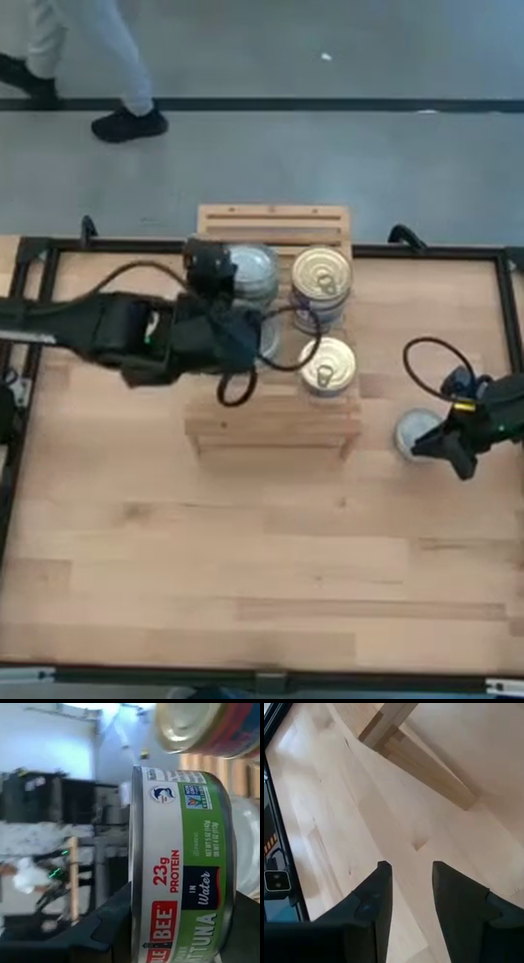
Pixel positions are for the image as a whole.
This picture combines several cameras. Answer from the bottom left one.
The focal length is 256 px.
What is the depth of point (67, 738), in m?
4.157
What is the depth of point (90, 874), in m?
3.208
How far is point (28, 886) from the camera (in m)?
3.170
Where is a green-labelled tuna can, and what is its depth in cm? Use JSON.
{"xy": [183, 869], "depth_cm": 7.9}
